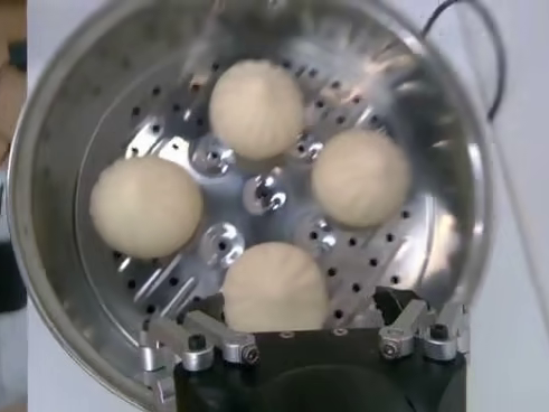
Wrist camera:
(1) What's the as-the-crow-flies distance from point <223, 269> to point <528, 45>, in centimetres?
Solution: 54
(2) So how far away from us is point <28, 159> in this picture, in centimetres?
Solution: 22
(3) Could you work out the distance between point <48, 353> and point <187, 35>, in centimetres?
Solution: 35
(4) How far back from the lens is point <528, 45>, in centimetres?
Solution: 51
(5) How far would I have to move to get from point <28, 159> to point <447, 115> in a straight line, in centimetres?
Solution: 28
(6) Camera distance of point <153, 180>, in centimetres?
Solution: 25
